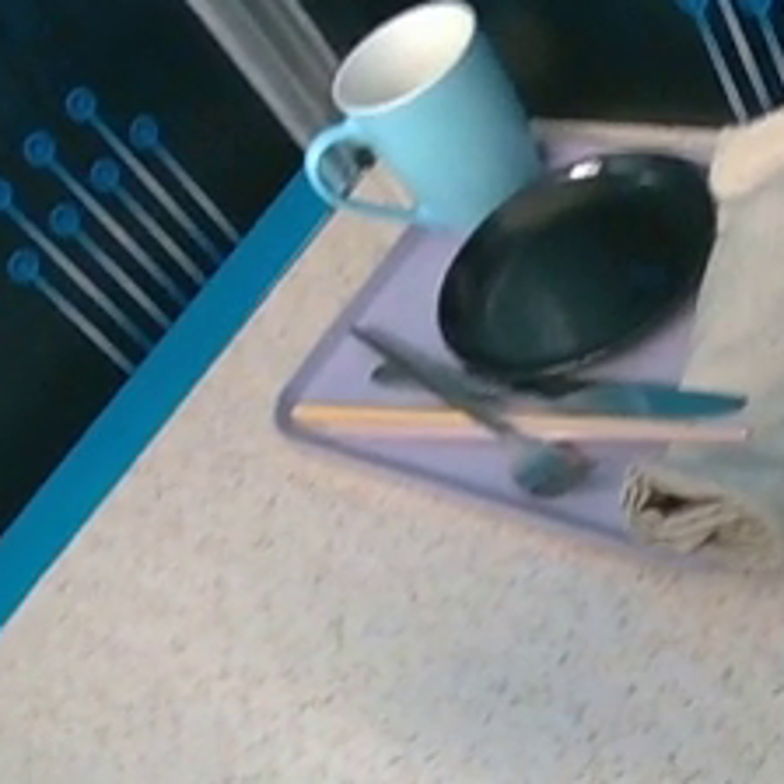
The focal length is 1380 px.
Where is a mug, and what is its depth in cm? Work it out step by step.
Position in the image: (425, 92)
Opposite edges: (363, 41), (461, 230)
Span in the image = √((461 - 363)² + (230 - 41)²) = 213 px
Physical span ≈ 11.1 cm
Distance = focal length · physical span / span in the image = 1380 · 11.1 / 213 = 71.9 cm
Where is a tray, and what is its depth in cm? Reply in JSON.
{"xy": [393, 299], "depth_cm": 74.6}
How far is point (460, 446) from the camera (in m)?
0.651
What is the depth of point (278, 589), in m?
0.654
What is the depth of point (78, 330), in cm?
81.8
